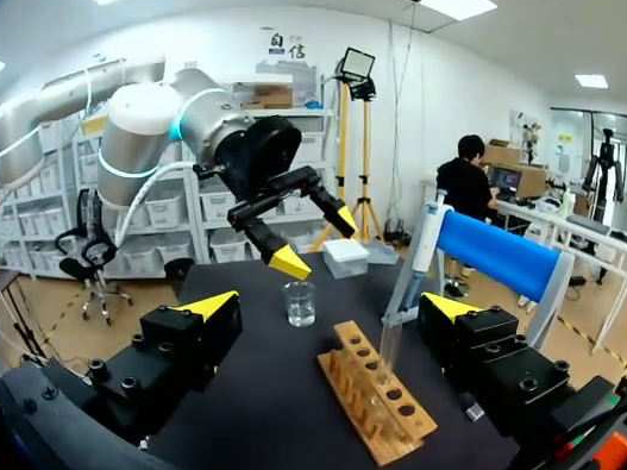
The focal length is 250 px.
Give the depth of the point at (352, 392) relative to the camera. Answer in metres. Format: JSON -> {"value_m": 0.314}
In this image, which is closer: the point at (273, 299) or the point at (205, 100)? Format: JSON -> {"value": "point at (205, 100)"}
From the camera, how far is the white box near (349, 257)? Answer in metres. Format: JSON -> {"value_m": 0.696}
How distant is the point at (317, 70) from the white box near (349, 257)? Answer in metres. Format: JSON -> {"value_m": 2.170}
